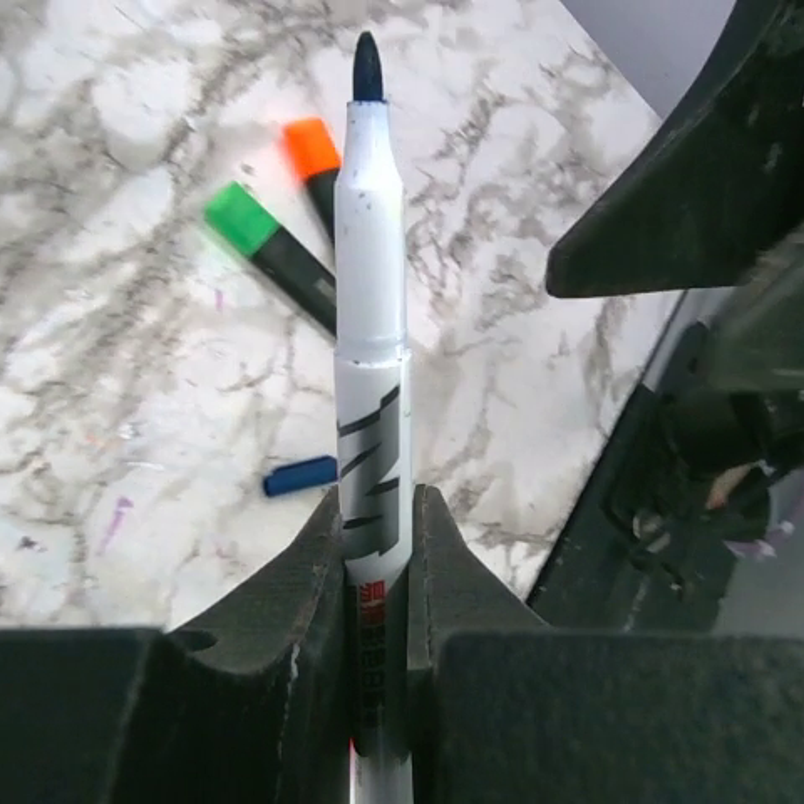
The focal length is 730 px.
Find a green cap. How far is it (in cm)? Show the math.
Position in the image: (235, 213)
Edges: (215, 194), (264, 243)
Span in the image = √((264 − 215)² + (243 − 194)²) = 69 px
Physical span ≈ 3.4 cm
Distance = focal length × physical span ÷ span in the image = 730 × 3.4 ÷ 69 = 36.0 cm
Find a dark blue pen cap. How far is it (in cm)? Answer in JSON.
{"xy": [309, 473], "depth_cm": 35.2}
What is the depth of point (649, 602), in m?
0.452
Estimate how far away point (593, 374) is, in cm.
49.2
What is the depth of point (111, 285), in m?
0.340
